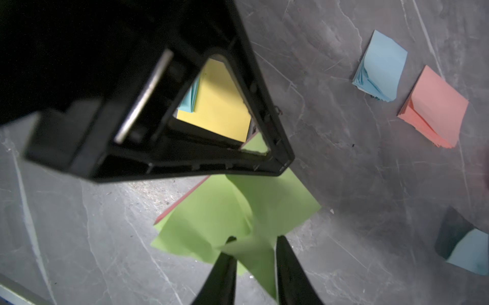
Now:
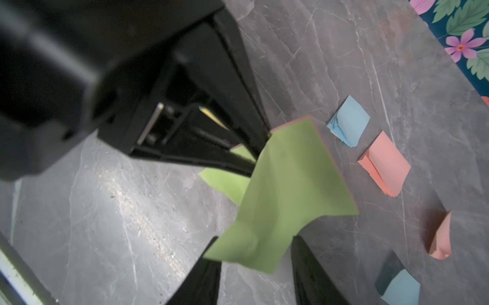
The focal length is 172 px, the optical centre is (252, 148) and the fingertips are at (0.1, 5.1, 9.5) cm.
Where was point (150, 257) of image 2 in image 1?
[190, 283]
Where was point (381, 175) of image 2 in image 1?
[430, 124]
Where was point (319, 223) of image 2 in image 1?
[361, 201]
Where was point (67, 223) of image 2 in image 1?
[97, 272]
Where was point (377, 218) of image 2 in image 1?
[429, 176]
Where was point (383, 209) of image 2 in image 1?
[436, 165]
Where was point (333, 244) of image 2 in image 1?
[380, 219]
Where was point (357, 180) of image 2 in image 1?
[400, 140]
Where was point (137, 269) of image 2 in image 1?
[181, 296]
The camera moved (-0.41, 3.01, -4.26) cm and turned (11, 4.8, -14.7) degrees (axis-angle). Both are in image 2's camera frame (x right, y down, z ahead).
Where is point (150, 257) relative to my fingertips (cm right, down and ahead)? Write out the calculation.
Same point in image 1: (190, 283)
Lens distortion: small
Corrected for the turn = (190, 283) rotated by (-11, -4.8, 14.7) degrees = (113, 326)
Parallax in y = 326 - 257 = 69 px
Pixels from centre = 326 - 148 = 178 px
Depth = (focal length * move down - pixels from centre * move ahead) / parallax = (172 * 3.01 - 178 * (-4.26)) / 69 = (517.72 - (-758.28)) / 69 = 1276 / 69 = 18.5 cm
Right of the camera: about -11.0 cm
Down from the camera: about 11.0 cm
From the fingertips = (right, down, depth) - fingertips = (-11.0, 11.0, 18.5) - (0.1, 5.1, 9.5) = (-11.1, 5.9, 9.0) cm
If I closed now, would that point be between the fingertips? no
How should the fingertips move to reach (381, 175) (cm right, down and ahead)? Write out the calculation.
Same point in image 1: (430, 124)
Lens distortion: small, but non-square pixels can throw off triangulation
Depth: about 26.4 cm
Right of the camera: about 19.8 cm
Down from the camera: about 3.9 cm
From the fingertips = (right, down, depth) - fingertips = (19.8, 3.9, 26.4) - (0.1, 5.1, 9.5) = (19.7, -1.2, 16.9) cm
If I closed now, would that point be between the fingertips? no
